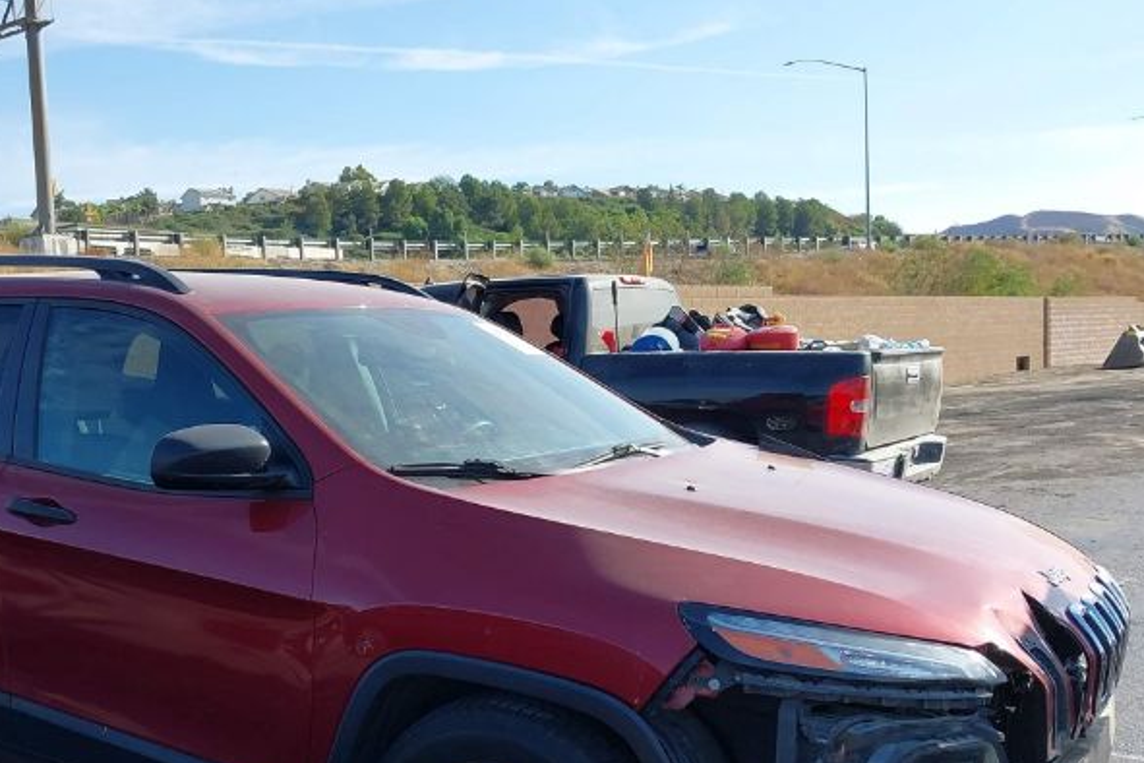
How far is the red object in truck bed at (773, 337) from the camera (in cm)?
930.5
